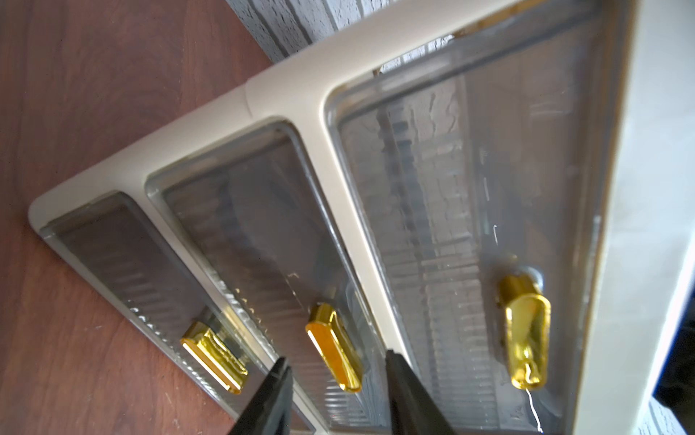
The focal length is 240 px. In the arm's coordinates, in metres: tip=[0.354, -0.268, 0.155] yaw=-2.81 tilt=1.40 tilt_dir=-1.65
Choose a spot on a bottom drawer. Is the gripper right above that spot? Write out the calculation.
Bottom drawer: at (123, 256)
Spot straight below the gripper: (120, 381)
Offset right in the picture ≈ -0.049 m
Offset up in the picture ≈ 0.040 m
Picture right, in the arm's axes = (cos(yaw), sin(yaw)) = (cos(-2.81), sin(-2.81)) = (-0.946, -0.326)
Picture up, in the arm's axes = (-sin(yaw), cos(yaw)) = (0.326, -0.946)
Move = offset right × picture right + offset up × picture up = -0.049 × (-0.946, -0.326) + 0.040 × (0.326, -0.946) = (0.059, -0.022) m
New position = tip + move = (0.354, -0.268) + (0.059, -0.022) = (0.413, -0.290) m
Distance to move = √(0.059² + (-0.022)²) = 0.063 m
Lined up (within 0.02 m)? 0.063 ≥ 0.02, so no
